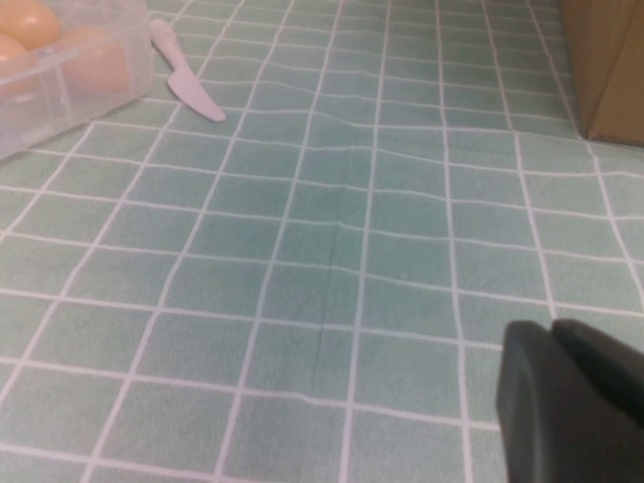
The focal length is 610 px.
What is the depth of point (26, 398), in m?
0.252
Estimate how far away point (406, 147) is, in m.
0.402
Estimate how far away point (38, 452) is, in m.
0.235
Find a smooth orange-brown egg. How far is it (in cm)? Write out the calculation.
Location: (99, 65)
Opposite edges: (87, 26), (100, 93)
Apparent span = sqrt((100 - 87)^2 + (93 - 26)^2) = 68 px
Actual span ≈ 4.5 cm
Depth = focal length * actual span / apparent span = 610 * 4.5 / 68 = 40.4 cm
